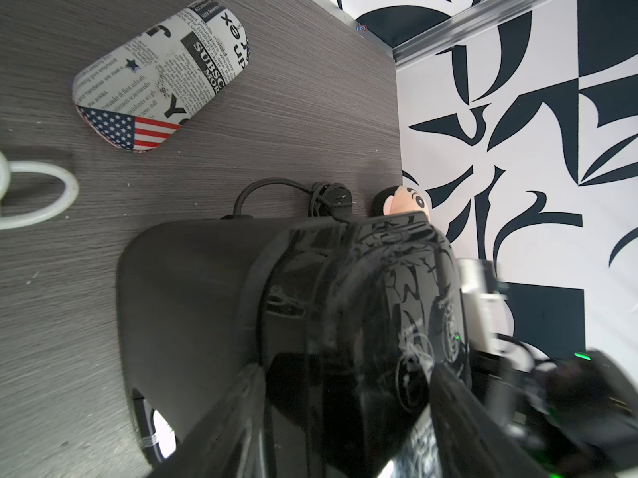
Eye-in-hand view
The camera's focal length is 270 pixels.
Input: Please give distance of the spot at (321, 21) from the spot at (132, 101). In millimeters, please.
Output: I'd say 323 millimeters.
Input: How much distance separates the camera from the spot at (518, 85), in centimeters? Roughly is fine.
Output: It's roughly 45 centimeters from the lens.
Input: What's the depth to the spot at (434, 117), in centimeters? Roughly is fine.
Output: The spot at (434, 117) sits about 56 centimeters away.
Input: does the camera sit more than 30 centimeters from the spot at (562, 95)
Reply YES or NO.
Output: YES
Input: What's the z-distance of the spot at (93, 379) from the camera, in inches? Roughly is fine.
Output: It's about 9 inches away.
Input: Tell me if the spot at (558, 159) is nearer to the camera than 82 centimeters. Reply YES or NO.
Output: YES
